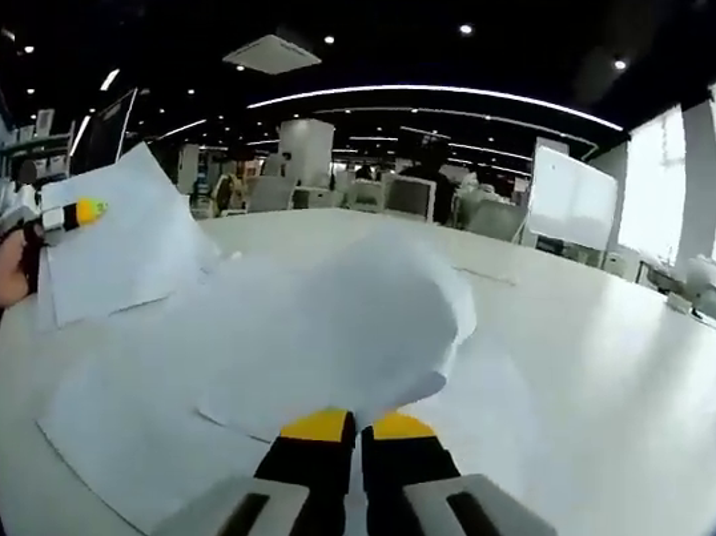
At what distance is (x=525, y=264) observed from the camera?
58.4cm

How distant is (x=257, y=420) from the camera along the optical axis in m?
0.115

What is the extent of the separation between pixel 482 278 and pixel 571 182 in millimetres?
1768

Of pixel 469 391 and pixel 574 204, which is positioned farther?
pixel 574 204

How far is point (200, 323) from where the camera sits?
193 millimetres

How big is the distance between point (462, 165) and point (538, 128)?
71.70 inches

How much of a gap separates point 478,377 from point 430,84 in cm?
459.6

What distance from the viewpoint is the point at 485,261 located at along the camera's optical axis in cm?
53.6

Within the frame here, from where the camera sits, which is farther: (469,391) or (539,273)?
(539,273)

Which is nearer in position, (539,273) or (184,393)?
(184,393)

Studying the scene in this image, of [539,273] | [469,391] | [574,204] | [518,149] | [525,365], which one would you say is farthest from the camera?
[518,149]

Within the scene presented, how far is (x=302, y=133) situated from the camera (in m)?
4.950

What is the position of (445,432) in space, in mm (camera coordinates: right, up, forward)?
(45, -84, 121)

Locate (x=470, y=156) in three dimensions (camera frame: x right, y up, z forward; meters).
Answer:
(2.244, 2.269, 4.998)

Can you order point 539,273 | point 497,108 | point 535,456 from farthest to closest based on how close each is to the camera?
point 497,108 → point 539,273 → point 535,456

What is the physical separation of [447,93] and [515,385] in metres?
5.111

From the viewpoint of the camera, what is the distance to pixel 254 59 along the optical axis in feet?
8.553

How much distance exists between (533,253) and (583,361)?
69.0 centimetres

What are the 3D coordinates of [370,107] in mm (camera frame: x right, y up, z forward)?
(261, 3306, 5064)

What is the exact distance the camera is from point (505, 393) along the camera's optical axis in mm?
153

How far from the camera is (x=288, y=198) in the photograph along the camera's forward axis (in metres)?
2.325

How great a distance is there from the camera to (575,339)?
23.4 centimetres

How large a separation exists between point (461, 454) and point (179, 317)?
0.738 feet
